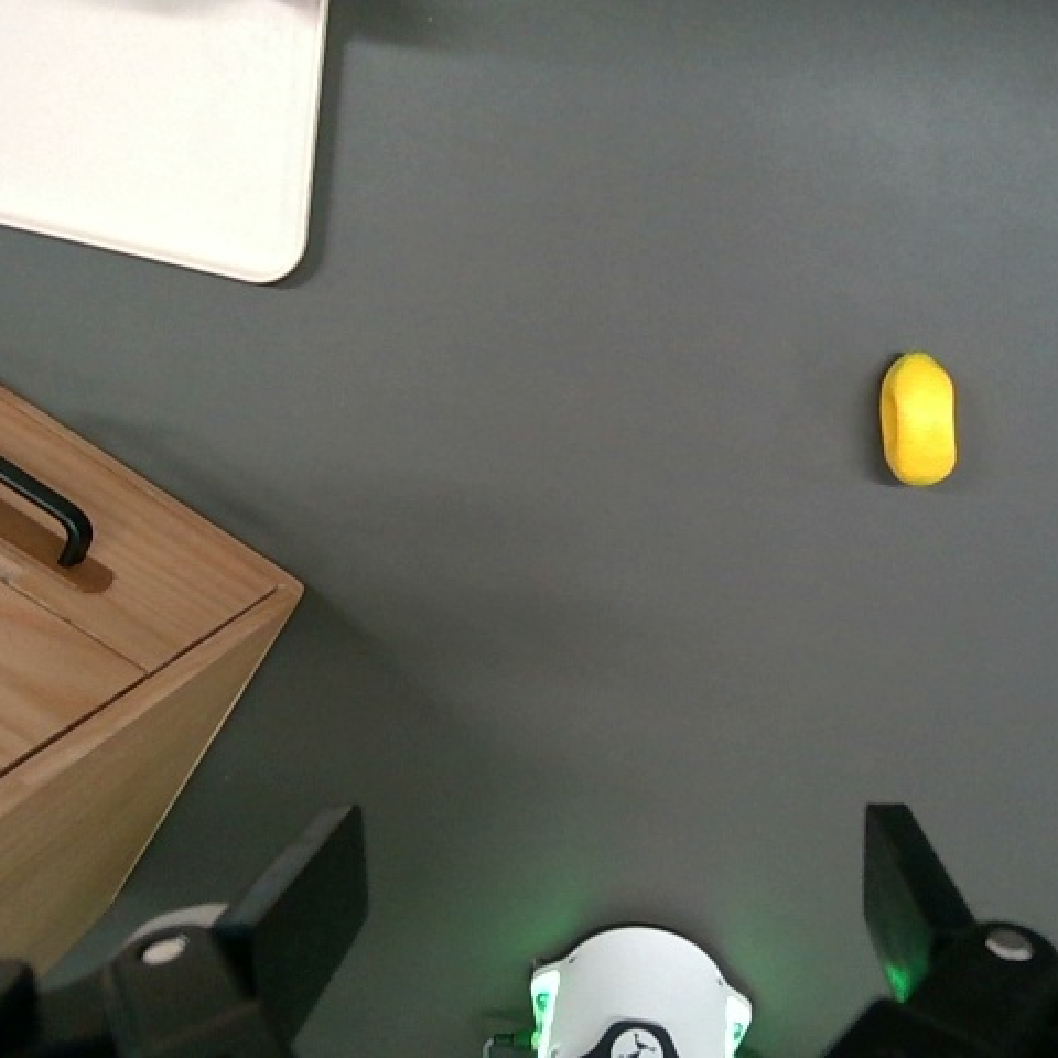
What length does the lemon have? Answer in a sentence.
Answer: Based on the photo, the length of the lemon is estimated at 0.083 meters.
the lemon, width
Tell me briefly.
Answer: Measured across, the lemon comes to 0.049 meters.
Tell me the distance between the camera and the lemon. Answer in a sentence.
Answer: In this image, the depth of the lemon is roughly 0.522 meters.
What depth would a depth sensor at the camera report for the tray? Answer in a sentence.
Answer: From where the picture was taken, the tray is about 0.535 meters away.
